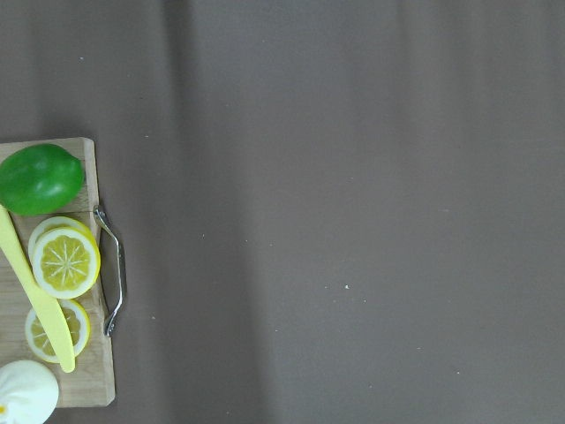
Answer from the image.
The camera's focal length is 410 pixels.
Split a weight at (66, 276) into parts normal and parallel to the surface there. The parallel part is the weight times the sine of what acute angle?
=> approximately 2°
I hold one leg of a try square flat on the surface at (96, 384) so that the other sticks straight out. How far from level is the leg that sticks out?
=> approximately 87°
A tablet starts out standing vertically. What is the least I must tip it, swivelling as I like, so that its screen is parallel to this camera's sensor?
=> approximately 86°
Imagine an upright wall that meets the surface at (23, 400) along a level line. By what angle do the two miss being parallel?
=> approximately 46°
